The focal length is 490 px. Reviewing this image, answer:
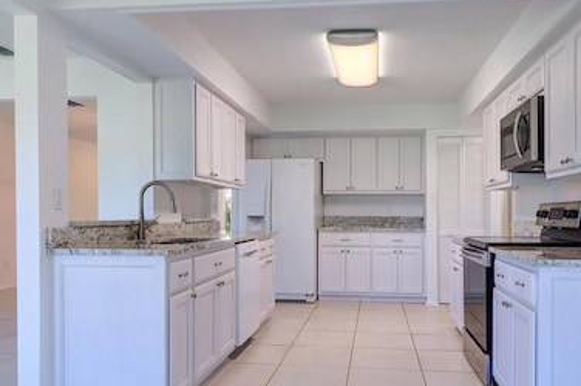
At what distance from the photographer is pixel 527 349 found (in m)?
2.22

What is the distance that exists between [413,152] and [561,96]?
347 centimetres

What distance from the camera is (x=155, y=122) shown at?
3.87m

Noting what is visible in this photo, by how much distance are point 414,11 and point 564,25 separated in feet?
2.97

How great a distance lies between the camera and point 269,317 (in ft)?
16.0

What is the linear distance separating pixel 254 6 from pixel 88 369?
2.01 m

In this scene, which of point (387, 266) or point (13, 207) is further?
point (13, 207)

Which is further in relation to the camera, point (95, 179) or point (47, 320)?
point (95, 179)

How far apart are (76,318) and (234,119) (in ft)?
8.80

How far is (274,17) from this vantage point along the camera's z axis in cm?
327

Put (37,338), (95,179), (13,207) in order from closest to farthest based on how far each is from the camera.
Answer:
(37,338) < (13,207) < (95,179)

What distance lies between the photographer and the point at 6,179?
7.17m

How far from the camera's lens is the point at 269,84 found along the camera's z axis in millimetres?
4985

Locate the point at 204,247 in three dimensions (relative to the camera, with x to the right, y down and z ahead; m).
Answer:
(-0.52, 0.34, 2.99)

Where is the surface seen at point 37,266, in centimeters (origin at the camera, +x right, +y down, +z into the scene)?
(-123, 36, 242)

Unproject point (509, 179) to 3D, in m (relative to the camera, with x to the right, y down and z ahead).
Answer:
(1.74, -0.10, 3.83)

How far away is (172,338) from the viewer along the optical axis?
248cm

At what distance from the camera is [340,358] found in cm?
350

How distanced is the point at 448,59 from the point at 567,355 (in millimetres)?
2732

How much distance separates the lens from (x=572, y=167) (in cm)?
258

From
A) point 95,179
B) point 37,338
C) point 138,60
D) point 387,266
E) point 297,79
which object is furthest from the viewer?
point 95,179

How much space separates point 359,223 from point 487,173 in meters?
2.28

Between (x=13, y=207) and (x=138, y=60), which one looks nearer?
(x=138, y=60)
